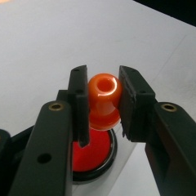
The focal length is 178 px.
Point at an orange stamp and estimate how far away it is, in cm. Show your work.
Pixel: (104, 99)
Edges: (104, 73), (104, 130)
Apparent span = 130 - 73 = 57 px
Actual span ~ 3.3 cm
Distance from the camera = focal length * actual span / apparent span = 178 * 3.3 / 57 = 10.3 cm
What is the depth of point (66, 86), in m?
0.207
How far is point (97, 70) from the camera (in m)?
0.237
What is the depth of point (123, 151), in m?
0.167
